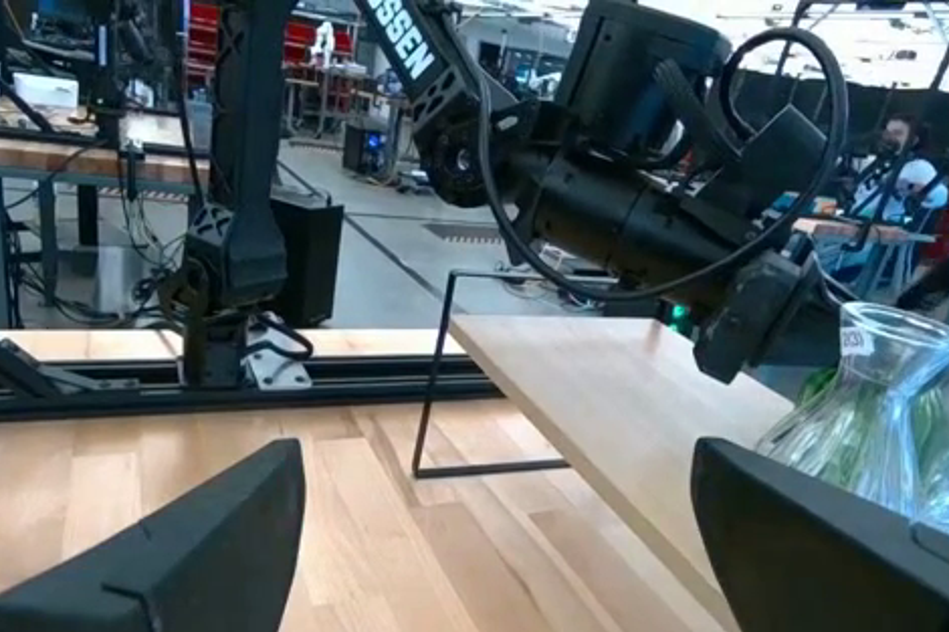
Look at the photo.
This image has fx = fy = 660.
The vase located at (845, 437) is on the left or the right of the end effector?

Right

What advance is still needed to bring the fingertips level with the vase located at (845, 437)? No need to be exact. Say it as you would aloud.

Ten centimetres

